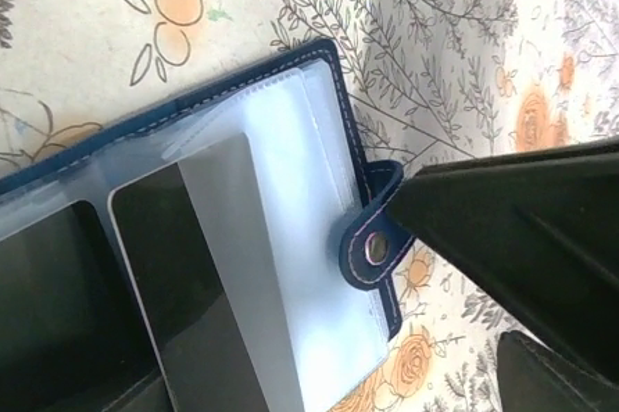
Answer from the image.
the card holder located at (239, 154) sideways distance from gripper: left 3 centimetres
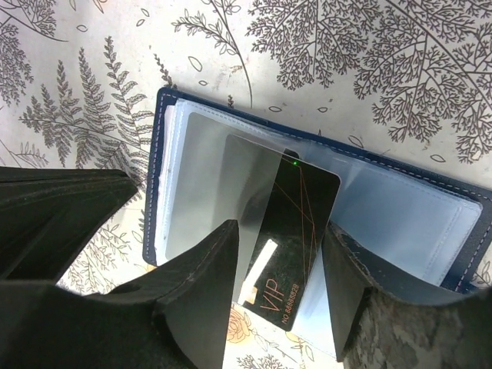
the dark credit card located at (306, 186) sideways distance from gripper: right 1 centimetre
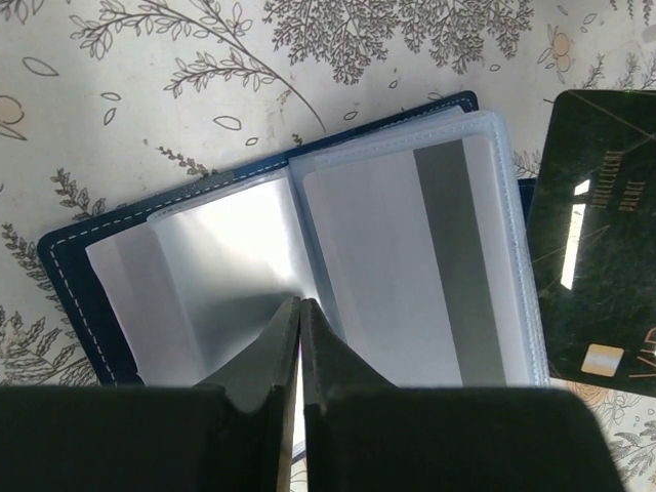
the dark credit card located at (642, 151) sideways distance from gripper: right 8 centimetres
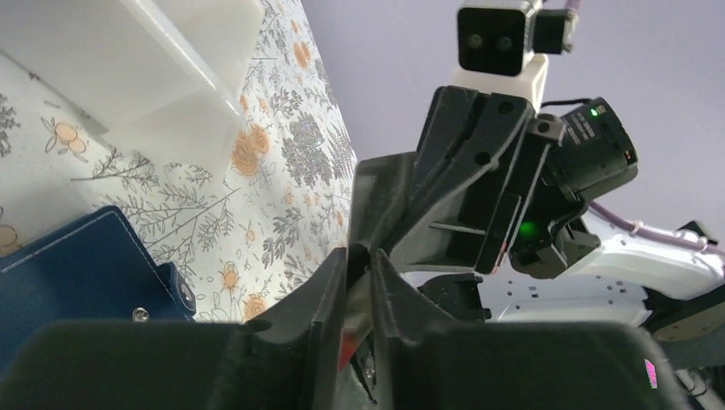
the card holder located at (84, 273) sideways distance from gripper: left 12 centimetres
